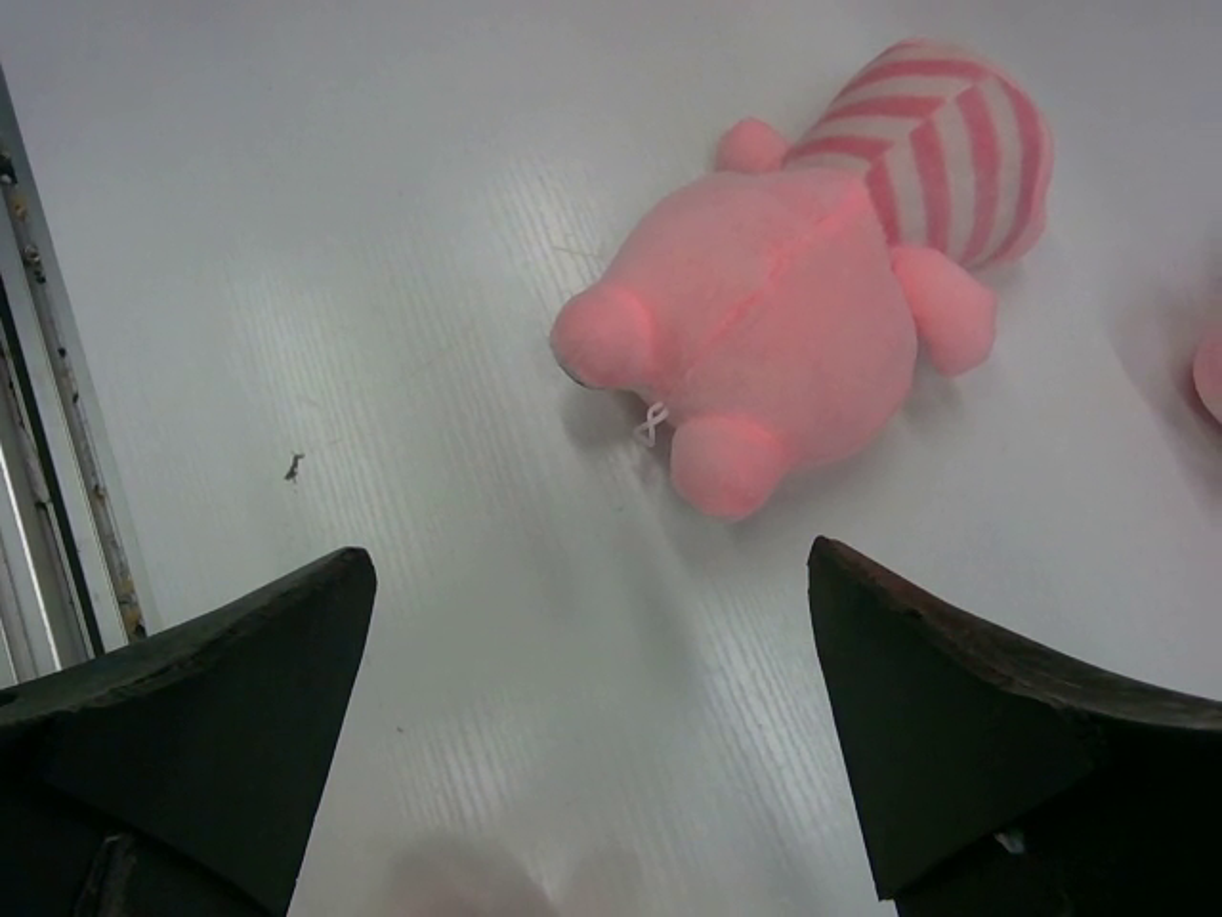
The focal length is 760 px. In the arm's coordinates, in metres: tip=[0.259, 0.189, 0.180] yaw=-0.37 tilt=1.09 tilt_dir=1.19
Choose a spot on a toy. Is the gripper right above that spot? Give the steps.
Toy: pixel (766, 306)
Where the gripper would land: (601, 598)
Error right in the picture ≈ 0.055 m
Error up in the picture ≈ 0.088 m
Picture right, in the arm's axes = (cos(yaw), sin(yaw)) = (cos(-0.37), sin(-0.37)) = (0.932, -0.362)
Picture up, in the arm's axes = (-sin(yaw), cos(yaw)) = (0.362, 0.932)
Move = error right × picture right + error up × picture up = 0.055 × (0.932, -0.362) + 0.088 × (0.362, 0.932) = (0.083, 0.062) m
Target = tip + move = (0.259, 0.189) + (0.083, 0.062) = (0.342, 0.251) m
Length of the move = √(0.083² + 0.062²) = 0.104 m
Lined up (within 0.02 m)? 0.104 ≥ 0.02, so no
